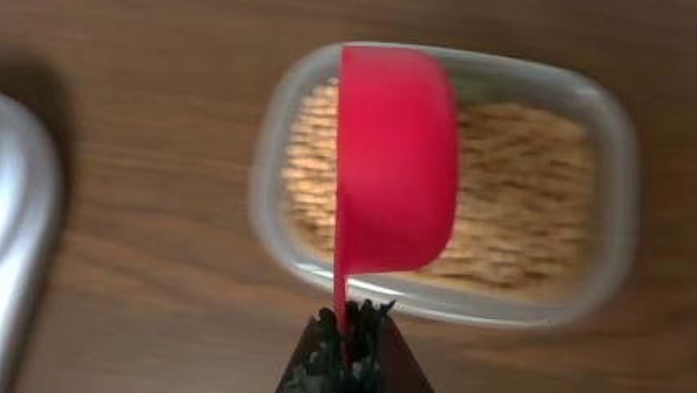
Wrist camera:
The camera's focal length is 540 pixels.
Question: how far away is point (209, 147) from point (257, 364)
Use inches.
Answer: 5.1 inches

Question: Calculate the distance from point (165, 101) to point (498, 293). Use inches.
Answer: 9.1 inches

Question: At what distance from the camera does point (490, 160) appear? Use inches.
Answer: 10.1 inches

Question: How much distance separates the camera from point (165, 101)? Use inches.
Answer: 13.2 inches

